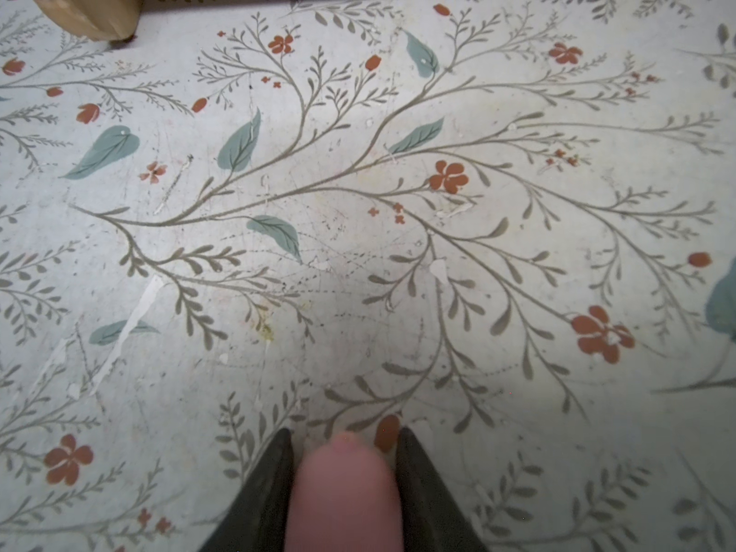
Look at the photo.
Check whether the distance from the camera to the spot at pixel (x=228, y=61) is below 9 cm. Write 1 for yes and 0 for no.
0
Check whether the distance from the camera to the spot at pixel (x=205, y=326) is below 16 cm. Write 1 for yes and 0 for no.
1
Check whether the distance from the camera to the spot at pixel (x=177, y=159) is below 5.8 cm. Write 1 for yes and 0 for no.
0
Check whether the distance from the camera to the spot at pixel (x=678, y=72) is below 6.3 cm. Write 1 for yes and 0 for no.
0
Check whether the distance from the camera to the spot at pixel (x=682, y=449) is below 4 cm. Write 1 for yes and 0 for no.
0
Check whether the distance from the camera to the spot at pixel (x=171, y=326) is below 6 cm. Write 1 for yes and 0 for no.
0
